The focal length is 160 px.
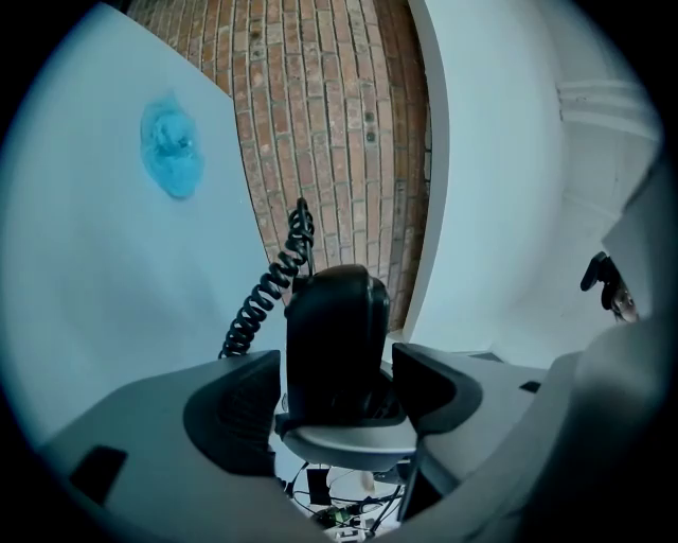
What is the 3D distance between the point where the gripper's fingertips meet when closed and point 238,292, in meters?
0.34

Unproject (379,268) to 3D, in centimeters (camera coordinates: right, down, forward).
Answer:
(18.9, -0.4, 72.0)

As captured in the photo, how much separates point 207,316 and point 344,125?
627 millimetres

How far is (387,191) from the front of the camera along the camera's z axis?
21.68 inches

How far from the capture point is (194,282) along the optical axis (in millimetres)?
206

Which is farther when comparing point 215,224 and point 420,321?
point 420,321

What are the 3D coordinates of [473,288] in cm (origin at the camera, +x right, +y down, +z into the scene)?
(71.6, 10.3, 70.6)

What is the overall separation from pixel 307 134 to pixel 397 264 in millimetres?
634

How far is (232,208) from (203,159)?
0.14 metres

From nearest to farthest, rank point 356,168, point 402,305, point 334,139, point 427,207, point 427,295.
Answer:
point 334,139
point 356,168
point 427,207
point 427,295
point 402,305

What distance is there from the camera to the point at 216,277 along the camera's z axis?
0.27 meters

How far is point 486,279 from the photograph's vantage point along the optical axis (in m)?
0.69

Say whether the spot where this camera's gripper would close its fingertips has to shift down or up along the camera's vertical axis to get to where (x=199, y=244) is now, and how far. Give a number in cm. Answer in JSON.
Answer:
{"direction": "up", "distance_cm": 9.8}

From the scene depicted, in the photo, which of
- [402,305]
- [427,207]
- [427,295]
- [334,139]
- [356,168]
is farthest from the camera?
[402,305]

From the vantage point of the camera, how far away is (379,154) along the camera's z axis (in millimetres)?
479

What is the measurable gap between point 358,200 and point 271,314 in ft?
1.70

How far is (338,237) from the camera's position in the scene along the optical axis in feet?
2.00

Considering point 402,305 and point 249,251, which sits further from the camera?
point 402,305

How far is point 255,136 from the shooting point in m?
0.38

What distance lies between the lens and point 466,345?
2.632ft

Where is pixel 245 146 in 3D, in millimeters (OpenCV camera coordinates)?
(-295, -389, 393)

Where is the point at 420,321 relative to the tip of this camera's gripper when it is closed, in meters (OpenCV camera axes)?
(0.423, 0.223, 0.664)

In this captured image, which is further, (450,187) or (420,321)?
(420,321)

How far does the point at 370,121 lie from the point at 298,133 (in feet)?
0.79

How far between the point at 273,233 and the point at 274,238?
17 mm

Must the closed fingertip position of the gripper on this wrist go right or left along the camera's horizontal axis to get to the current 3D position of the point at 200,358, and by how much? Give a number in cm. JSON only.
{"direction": "left", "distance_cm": 21.6}

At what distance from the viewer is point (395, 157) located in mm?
491
